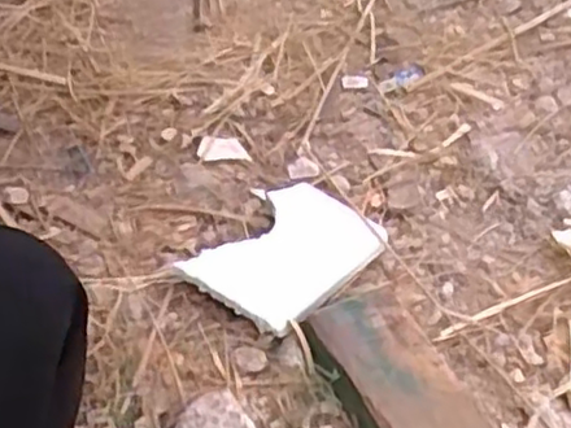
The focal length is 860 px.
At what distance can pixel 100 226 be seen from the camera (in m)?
1.163

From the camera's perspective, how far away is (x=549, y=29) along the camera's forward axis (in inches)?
66.71

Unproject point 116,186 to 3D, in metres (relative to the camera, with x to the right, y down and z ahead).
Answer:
(-0.247, -0.041, 1.244)

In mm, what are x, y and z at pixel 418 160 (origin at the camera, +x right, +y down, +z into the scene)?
(204, -83, 1319)

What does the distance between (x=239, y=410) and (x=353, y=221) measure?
0.345 metres

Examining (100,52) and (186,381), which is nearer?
(186,381)

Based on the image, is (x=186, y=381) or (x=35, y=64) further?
(x=35, y=64)

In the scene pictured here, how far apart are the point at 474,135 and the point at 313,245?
43.8 centimetres

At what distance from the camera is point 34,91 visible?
1.395 meters

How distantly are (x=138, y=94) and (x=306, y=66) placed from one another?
30.1 cm

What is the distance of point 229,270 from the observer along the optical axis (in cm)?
106.0

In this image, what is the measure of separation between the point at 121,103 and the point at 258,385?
0.606m

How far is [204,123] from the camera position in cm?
134.6

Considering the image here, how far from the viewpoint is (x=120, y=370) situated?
37.93 inches

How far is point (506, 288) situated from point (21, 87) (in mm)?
832

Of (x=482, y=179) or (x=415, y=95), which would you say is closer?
(x=482, y=179)

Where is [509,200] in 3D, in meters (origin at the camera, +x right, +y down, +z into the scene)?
(0.330, -0.020, 1.274)

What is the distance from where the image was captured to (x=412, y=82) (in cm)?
147.5

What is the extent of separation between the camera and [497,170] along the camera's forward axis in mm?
1317

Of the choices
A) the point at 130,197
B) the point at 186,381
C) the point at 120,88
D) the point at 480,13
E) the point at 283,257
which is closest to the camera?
the point at 186,381

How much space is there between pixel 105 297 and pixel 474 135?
666 millimetres

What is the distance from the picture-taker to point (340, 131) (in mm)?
1370

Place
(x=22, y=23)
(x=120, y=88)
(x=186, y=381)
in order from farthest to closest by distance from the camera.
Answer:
1. (x=22, y=23)
2. (x=120, y=88)
3. (x=186, y=381)
